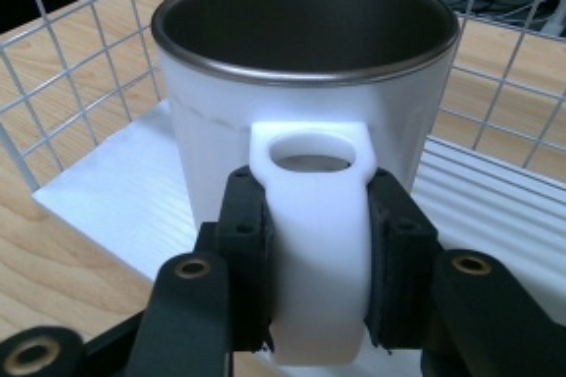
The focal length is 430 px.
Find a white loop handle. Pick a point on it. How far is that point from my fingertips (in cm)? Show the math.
Where the fingertips would meet: pixel (306, 191), depth ≈ 11.2 cm
White loop handle: pixel (333, 250), depth ≈ 7.3 cm
Forward = object depth - fingertip depth = 7.3 - 11.2 = -3.9 cm
Right of the fingertips ≈ 0.2 cm
Down from the fingertips ≈ 0.8 cm
Straight-line distance = √(forward² + right² + down²) = √((-3.9)² + 0.2² + 0.8²) = 4.0 cm
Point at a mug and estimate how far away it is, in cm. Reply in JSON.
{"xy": [344, 103], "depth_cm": 8.1}
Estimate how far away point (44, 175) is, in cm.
25.0
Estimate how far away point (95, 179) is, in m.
0.225
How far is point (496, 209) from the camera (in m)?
0.205
